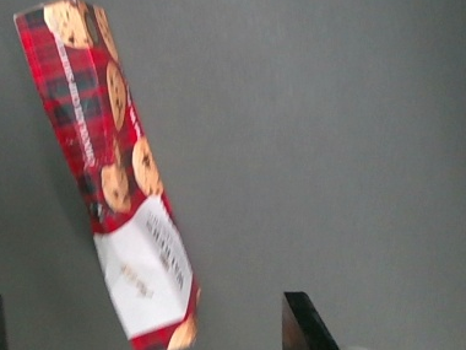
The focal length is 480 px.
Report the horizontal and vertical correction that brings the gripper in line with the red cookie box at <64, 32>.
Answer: Needs 2.1 inches left and 3.8 inches up to point at the red cookie box at <64, 32>.
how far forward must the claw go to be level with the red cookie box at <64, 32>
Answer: Looks like 5.5 inches.
